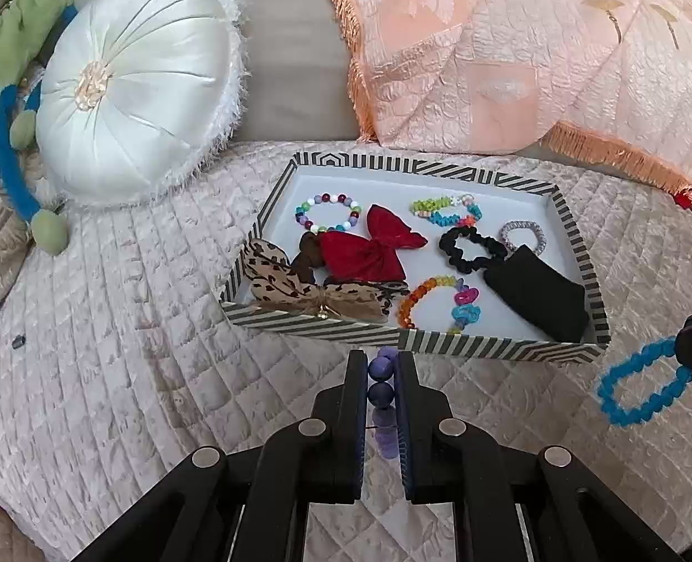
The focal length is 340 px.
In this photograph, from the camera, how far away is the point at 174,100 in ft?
1.15

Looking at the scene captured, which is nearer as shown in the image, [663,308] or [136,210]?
[663,308]

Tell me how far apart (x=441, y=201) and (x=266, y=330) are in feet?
0.79

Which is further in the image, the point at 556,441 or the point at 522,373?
the point at 522,373

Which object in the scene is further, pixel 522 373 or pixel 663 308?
pixel 663 308

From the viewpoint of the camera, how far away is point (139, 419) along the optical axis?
23.3 centimetres

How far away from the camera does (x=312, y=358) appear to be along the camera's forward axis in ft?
0.89

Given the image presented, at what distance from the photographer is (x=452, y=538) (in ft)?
0.57

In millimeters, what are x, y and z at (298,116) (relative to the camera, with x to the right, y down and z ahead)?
(-81, -268, 514)

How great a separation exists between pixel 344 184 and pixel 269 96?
0.23 m

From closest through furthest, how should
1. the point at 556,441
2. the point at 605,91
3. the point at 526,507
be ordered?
1. the point at 526,507
2. the point at 556,441
3. the point at 605,91

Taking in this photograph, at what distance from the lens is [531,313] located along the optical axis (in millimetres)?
271

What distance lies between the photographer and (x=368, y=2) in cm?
36.6

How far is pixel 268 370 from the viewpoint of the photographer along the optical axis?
268 millimetres

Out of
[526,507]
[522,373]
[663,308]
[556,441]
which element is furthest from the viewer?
[663,308]

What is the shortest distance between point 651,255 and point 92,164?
773 mm

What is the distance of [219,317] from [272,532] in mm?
274

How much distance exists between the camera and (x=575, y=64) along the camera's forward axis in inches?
12.88

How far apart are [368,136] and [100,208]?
16.99 inches

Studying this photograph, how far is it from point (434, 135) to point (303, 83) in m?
0.22

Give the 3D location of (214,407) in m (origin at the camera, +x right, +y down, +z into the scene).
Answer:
(-0.106, 0.099, 0.246)

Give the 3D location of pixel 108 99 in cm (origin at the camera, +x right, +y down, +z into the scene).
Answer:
(-32.7, -24.1, 33.4)

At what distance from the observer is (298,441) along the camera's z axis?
7.5 cm
